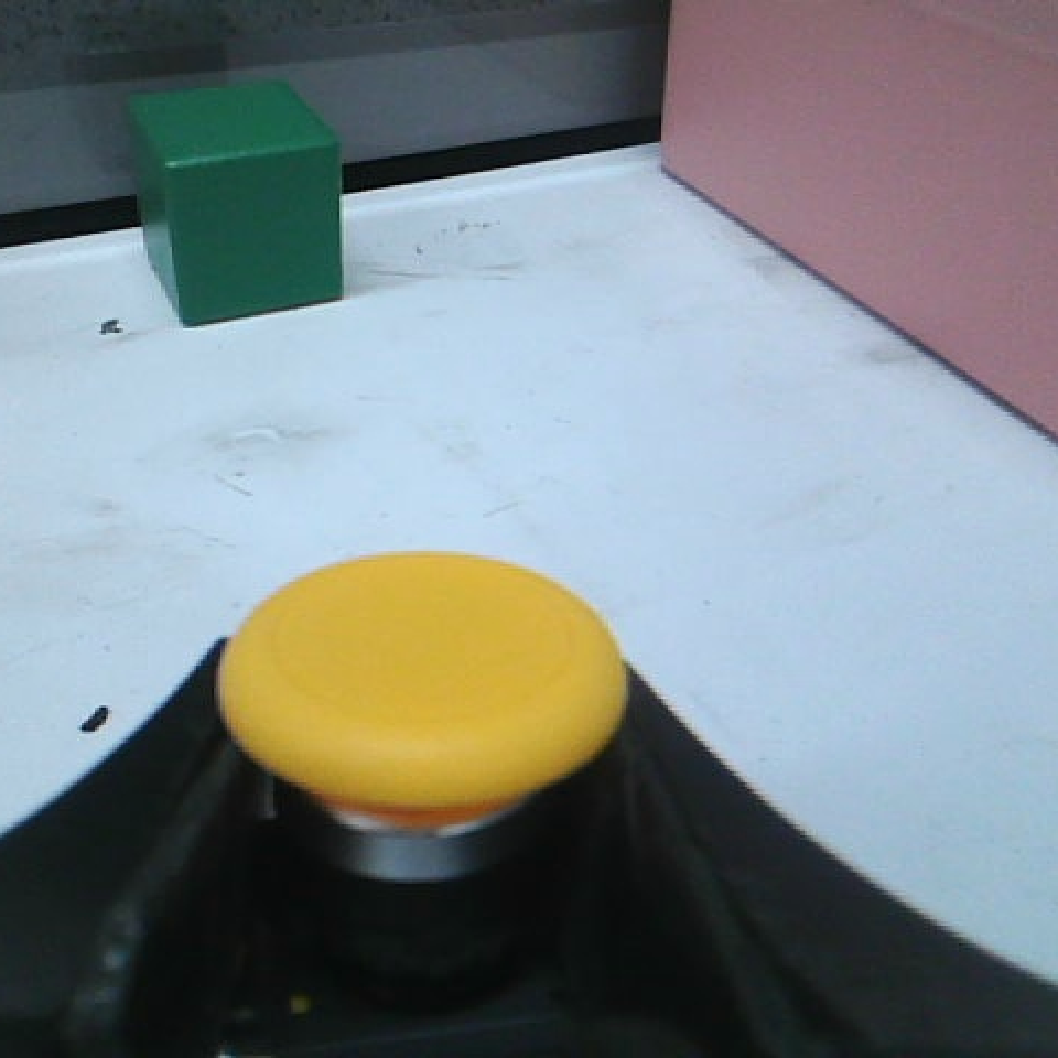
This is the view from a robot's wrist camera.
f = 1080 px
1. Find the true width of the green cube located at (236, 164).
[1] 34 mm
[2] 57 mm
[2] 57 mm
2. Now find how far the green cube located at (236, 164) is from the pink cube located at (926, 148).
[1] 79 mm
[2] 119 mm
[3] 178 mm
[3] 178 mm
